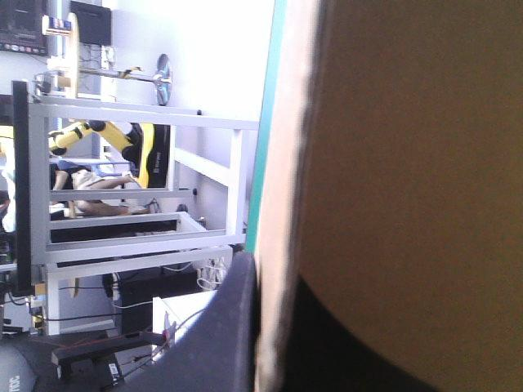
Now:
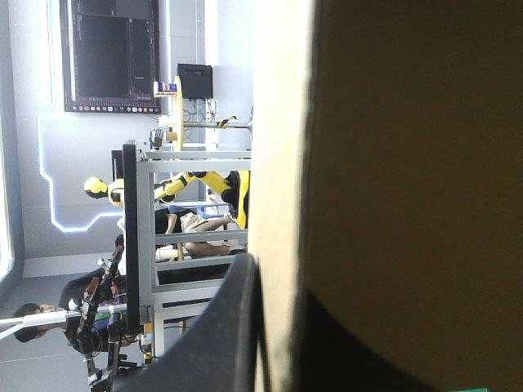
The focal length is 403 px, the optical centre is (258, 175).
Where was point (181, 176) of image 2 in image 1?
[76, 128]
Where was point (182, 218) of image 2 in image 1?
[74, 175]
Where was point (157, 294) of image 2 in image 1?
[51, 253]
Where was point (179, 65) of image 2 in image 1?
[72, 3]
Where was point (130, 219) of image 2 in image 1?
[20, 170]
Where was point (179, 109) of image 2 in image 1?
[74, 52]
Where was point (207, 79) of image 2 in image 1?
[105, 23]
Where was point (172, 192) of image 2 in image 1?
[65, 144]
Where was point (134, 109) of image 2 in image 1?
[14, 48]
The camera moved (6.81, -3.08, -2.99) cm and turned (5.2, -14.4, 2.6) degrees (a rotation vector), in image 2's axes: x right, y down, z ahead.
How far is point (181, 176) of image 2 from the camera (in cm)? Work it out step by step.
Same point in image 1: (76, 128)
Lens distortion: small
With the camera's turn undone = (76, 128) rotated by (-5.2, 14.4, -2.6) degrees = (187, 173)
Shift in x = 187 - 181 = 6 px, too small to triangulate
Depth ≈ 389.9 cm
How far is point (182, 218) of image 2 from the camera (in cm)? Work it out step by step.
Same point in image 1: (74, 175)
Lens distortion: small
With the camera's turn undone = (74, 175) rotated by (-5.2, 14.4, -2.6) degrees = (186, 216)
Shift in x = 186 - 182 = 4 px, too small to triangulate
Depth ≈ 482.1 cm
